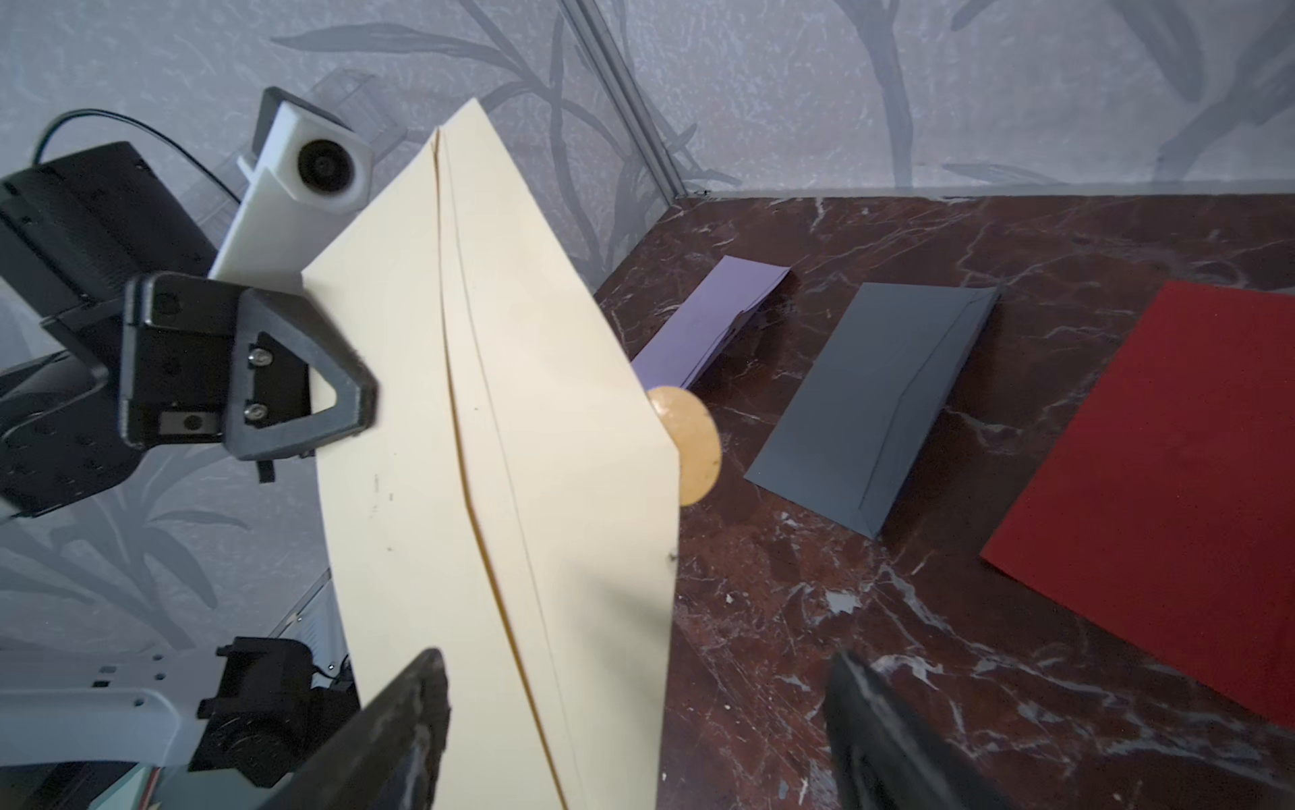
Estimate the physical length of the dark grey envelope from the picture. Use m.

Roughly 0.219 m.

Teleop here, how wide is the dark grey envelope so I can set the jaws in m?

Around 0.109 m, I'd say.

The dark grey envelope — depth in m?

It's 0.360 m away.

